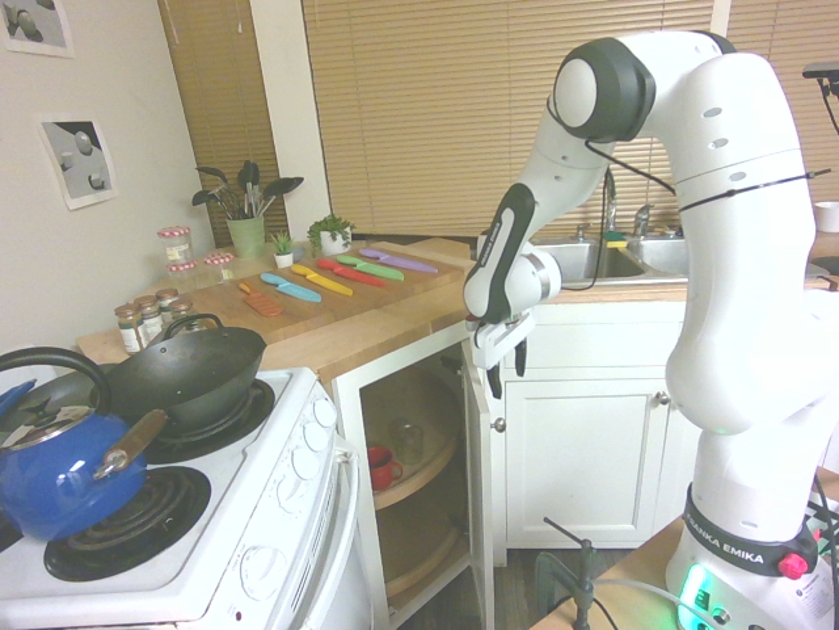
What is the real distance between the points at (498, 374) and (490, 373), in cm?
1.6
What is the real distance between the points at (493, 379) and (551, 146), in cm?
51.3
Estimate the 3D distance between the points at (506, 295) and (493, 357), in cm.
19.9
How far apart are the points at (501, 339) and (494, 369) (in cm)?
6.4
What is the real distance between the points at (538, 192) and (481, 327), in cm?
32.5
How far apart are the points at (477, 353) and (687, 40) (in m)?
0.60
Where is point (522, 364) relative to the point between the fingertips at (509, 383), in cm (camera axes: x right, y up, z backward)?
2.9, 4.2, -0.5
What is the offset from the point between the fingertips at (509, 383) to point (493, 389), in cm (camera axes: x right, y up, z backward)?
-3.9, -0.6, 3.6
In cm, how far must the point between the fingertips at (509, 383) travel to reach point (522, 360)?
5.8
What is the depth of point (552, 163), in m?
0.71
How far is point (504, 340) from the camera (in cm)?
102.9
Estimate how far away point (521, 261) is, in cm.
88.7
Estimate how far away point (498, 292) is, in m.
0.83
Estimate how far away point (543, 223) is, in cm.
75.8
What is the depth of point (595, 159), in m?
0.69
